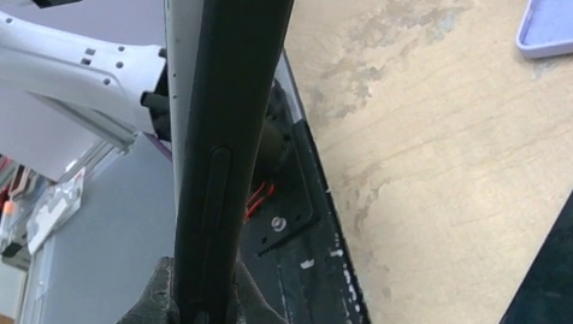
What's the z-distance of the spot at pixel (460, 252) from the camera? 35.8 centimeters.
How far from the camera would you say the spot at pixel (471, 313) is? 33.1 centimeters.
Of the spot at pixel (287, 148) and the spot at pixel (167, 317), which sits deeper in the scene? The spot at pixel (287, 148).
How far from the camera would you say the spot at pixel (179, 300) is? 9.4 centimeters.
